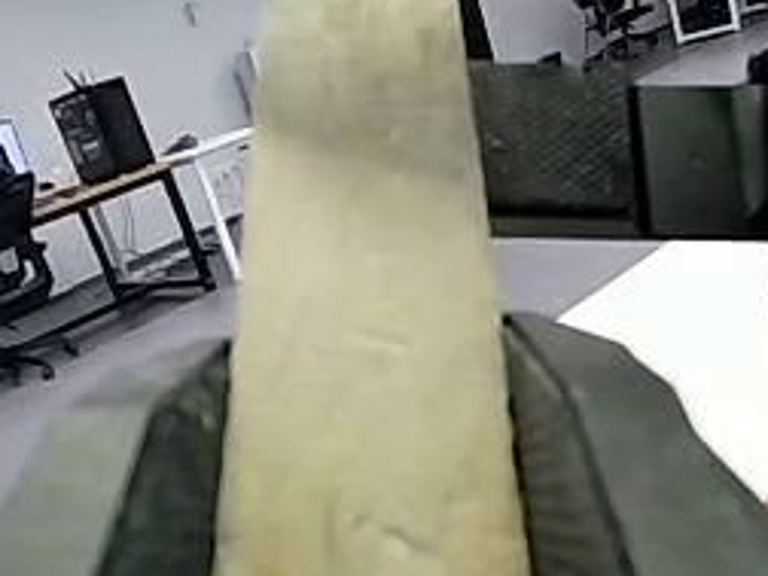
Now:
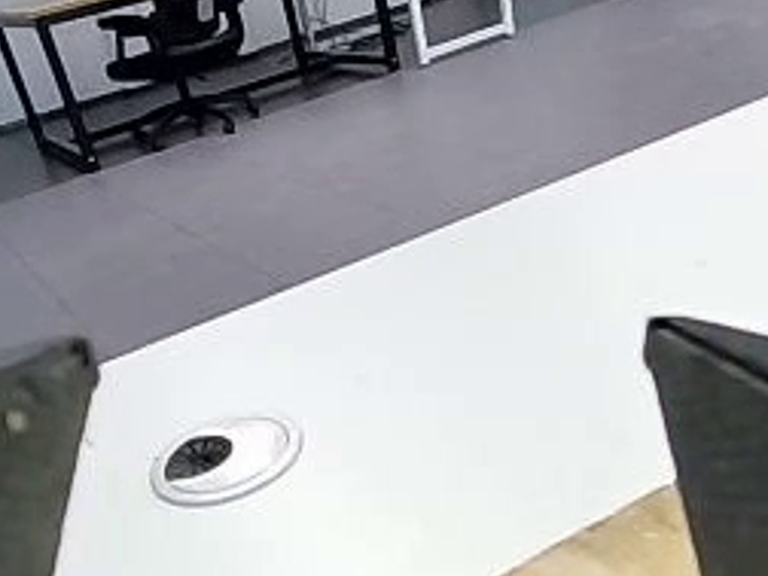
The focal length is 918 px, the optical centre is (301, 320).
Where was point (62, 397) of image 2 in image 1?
on the gripper
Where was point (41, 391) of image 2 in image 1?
on the gripper
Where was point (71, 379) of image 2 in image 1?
on the gripper
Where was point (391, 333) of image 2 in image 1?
out of view
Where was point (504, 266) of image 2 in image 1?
hidden
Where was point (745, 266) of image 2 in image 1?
hidden
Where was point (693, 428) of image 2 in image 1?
on the gripper
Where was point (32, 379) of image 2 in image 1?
on the gripper
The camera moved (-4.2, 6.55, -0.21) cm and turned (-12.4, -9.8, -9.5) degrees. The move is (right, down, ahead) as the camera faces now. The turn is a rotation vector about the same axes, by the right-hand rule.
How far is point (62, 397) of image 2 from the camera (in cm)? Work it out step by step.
In image 1: it moves with the camera, so can't triangulate
Depth: about 9.1 cm
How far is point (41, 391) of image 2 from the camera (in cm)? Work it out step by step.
In image 1: it moves with the camera, so can't triangulate
Depth: about 8.6 cm
